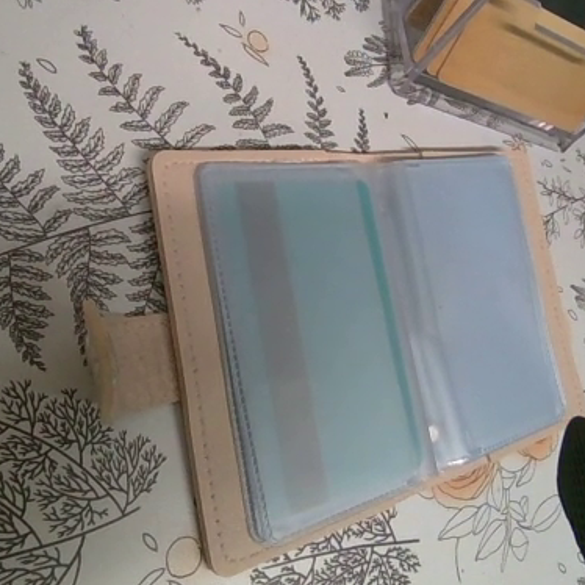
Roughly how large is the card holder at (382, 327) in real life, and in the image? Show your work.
Physical span ≈ 9.5 cm
Opposite edges: (359, 165), (409, 488)
Span in pixels = √((409 − 359)² + (488 − 165)²) = 327 px
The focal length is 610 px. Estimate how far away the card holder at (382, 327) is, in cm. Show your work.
Depth = focal length × physical span ÷ span in pixels = 610 × 9.5 ÷ 327 = 17.7 cm
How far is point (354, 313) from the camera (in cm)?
17.4
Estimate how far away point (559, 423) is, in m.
0.21
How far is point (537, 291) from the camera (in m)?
0.22
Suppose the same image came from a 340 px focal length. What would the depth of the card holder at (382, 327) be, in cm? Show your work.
Depth = focal length × physical span ÷ span in pixels = 340 × 9.5 ÷ 327 = 9.9 cm
